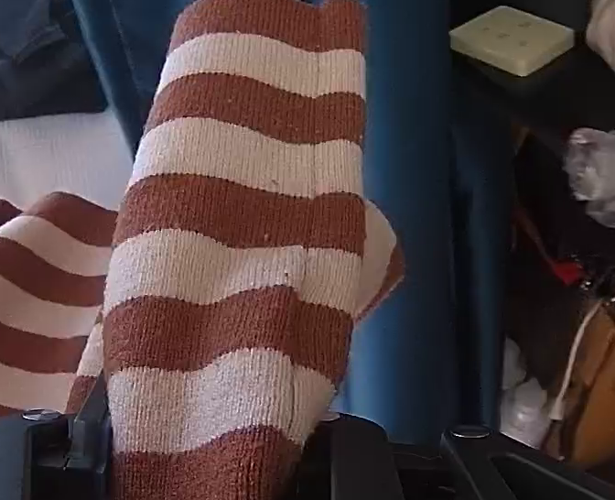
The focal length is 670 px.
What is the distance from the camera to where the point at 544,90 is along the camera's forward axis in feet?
1.710

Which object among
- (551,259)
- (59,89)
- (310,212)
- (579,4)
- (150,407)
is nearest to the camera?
(150,407)

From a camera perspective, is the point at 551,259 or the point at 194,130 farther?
the point at 551,259

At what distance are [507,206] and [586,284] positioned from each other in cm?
13.8

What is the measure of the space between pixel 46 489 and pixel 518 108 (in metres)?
0.502

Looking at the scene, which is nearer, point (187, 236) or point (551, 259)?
point (187, 236)

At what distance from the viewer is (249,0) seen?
138 mm

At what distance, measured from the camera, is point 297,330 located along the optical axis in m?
0.106

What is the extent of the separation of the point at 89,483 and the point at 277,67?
0.280 ft

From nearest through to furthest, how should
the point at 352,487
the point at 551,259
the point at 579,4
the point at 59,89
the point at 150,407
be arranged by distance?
the point at 352,487 → the point at 150,407 → the point at 579,4 → the point at 59,89 → the point at 551,259

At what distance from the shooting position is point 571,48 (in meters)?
0.554

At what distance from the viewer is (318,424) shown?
9.9 centimetres

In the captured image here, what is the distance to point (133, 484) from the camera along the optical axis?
0.094 meters

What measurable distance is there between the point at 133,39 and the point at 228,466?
469mm

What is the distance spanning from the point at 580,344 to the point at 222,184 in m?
0.796

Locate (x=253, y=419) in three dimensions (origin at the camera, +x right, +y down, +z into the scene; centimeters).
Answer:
(-0.7, 2.4, 9.5)

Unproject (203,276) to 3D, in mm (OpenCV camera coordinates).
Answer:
(-17, 4, 111)

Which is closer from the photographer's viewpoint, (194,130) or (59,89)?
(194,130)

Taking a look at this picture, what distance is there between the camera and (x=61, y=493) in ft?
0.283

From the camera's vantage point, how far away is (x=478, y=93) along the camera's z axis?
575 mm

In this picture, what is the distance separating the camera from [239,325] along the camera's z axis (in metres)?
0.105

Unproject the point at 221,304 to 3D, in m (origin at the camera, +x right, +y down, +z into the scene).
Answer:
(-0.014, 0.009, 0.109)

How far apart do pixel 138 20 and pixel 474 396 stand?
2.266 ft
